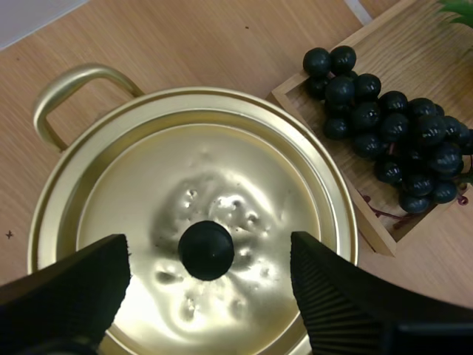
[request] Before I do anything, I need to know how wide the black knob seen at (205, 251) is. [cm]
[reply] About 2.6 cm across.
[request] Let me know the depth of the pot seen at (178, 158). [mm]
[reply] Estimated at 156 mm.
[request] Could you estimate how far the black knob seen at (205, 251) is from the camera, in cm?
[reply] Maybe 13.6 cm.
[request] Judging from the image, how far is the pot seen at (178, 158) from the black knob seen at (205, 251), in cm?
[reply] I'd say 5.2 cm.
